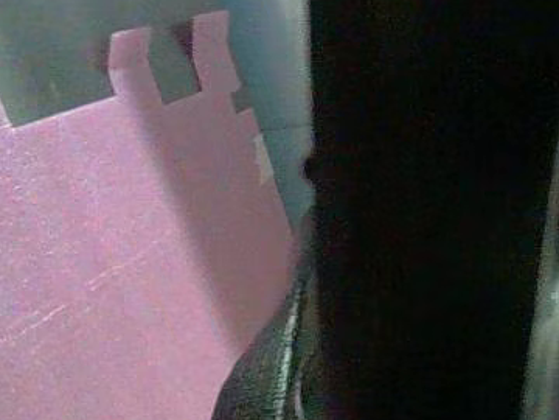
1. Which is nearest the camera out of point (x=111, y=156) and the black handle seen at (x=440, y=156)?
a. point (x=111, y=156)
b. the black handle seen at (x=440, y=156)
b
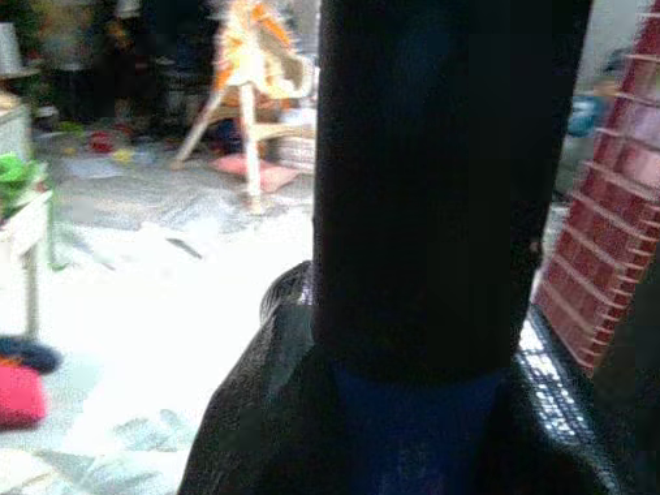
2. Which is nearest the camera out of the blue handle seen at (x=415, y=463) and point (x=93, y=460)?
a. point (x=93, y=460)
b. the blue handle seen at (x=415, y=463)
b
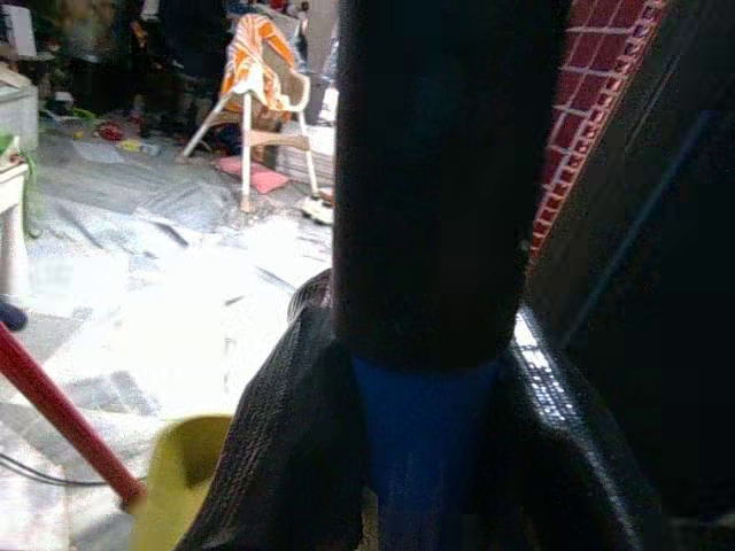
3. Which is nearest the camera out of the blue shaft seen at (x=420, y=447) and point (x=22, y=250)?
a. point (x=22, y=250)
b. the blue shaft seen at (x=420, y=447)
b
